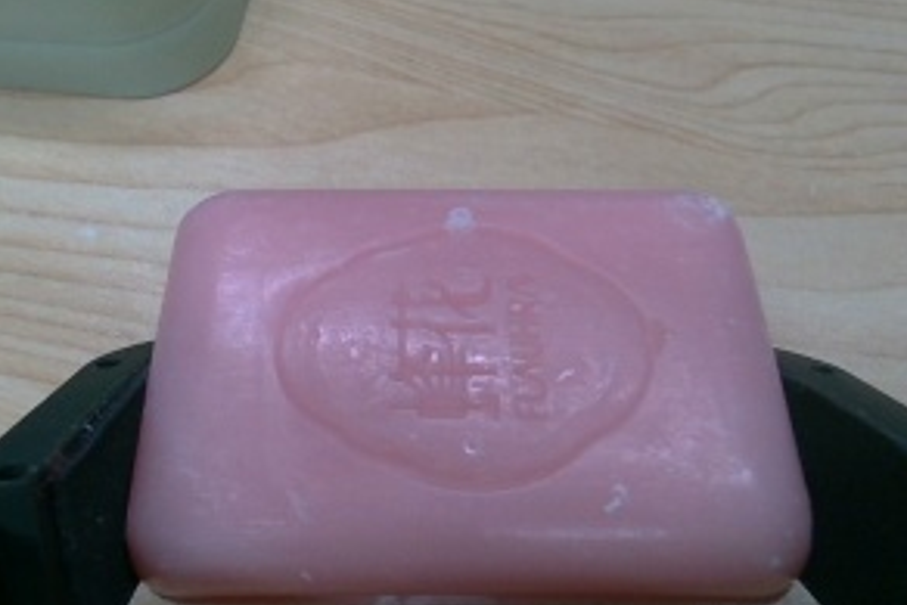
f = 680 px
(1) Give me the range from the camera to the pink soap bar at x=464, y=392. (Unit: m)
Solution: 0.072 meters.
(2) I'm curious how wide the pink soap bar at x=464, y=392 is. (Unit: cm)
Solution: 4.7 centimeters.
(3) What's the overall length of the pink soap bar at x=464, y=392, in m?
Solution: 0.070 meters.
